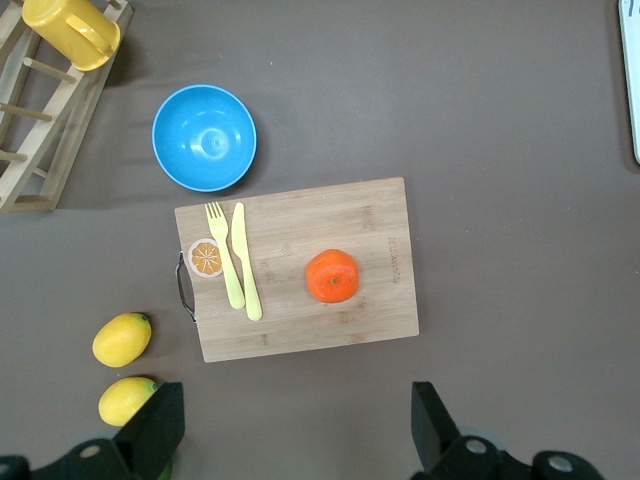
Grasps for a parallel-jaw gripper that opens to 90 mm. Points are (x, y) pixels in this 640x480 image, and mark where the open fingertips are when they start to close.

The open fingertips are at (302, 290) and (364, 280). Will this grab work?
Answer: Yes

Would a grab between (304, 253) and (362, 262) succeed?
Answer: No

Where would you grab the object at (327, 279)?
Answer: [[300, 280], [364, 270]]

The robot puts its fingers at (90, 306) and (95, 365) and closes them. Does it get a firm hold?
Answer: No

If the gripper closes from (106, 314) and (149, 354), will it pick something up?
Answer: Yes

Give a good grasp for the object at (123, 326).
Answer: [[106, 315], [145, 360]]

